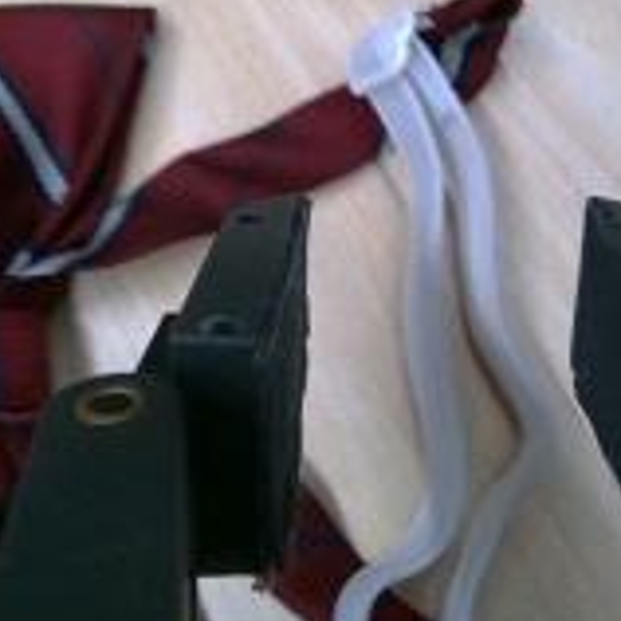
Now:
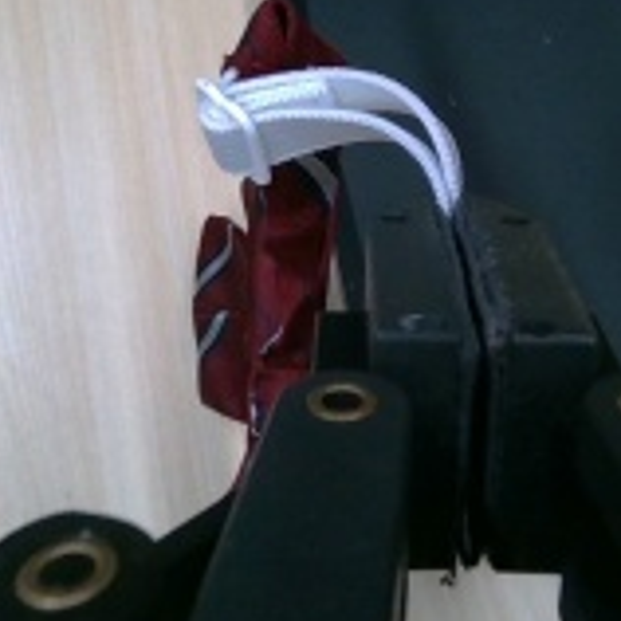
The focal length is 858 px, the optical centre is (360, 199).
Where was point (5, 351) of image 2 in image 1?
out of view
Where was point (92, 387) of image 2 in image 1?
out of view
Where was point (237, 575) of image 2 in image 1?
on the gripper
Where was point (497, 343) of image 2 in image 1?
on the gripper
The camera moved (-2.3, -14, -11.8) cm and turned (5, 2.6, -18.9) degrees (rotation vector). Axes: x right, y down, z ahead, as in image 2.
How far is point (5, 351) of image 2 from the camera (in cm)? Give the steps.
Match in image 1: out of view, so can't triangulate
Depth ~ 28.9 cm
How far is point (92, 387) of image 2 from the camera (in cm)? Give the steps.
Match in image 1: out of view, so can't triangulate
Depth ~ 28.7 cm
